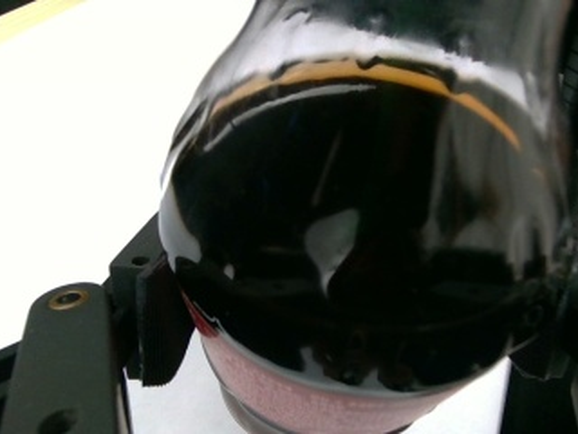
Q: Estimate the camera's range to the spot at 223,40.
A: 40.1 centimetres
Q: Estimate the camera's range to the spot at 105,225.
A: 25.6 centimetres
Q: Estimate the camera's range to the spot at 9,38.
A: 38.2 centimetres
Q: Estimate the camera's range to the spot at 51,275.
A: 23.3 centimetres
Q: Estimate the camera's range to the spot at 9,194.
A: 26.7 centimetres
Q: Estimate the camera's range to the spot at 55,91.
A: 33.7 centimetres
